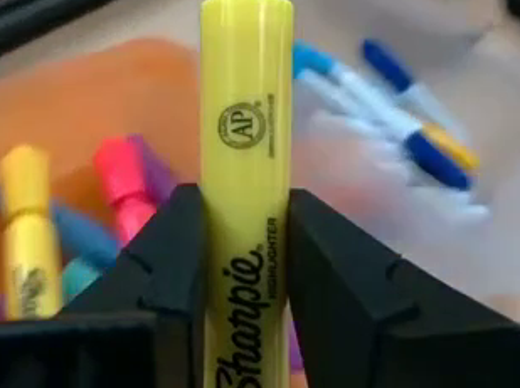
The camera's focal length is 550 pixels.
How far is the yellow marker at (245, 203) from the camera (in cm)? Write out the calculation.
Actual size: about 1.4 cm
Endpoints: (206, 203), (286, 203)
Apparent size = 286 - 206 = 80 px
Distance from the camera = focal length * actual size / apparent size = 550 * 1.4 / 80 = 9.6 cm
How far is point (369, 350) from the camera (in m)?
0.06
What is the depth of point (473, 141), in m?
0.32
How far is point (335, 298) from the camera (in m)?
0.07
